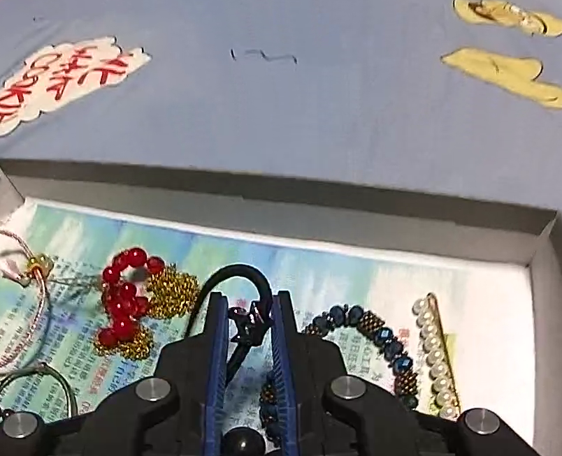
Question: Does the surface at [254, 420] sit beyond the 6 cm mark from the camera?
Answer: yes

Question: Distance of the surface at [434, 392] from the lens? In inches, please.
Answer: 5.5 in

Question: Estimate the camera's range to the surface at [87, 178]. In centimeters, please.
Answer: 20.1 cm

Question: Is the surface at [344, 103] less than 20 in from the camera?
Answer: yes

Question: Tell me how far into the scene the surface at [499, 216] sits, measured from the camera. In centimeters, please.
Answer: 15.3 cm

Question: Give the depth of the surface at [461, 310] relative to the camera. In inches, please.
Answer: 6.2 in

